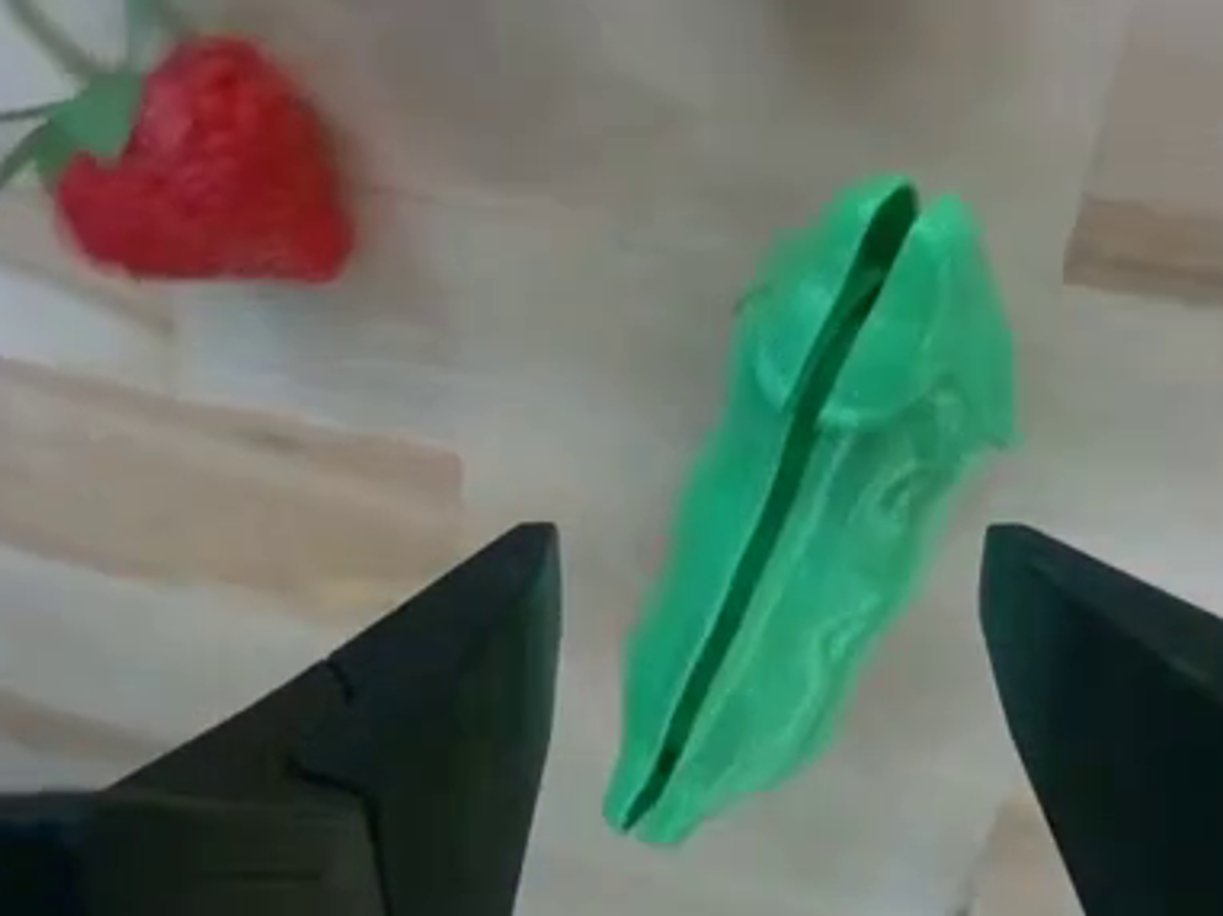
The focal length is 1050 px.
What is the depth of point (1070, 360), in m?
0.132
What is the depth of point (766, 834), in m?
0.186
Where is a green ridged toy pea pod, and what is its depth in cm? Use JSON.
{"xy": [818, 498], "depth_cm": 11.3}
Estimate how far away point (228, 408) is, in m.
0.172
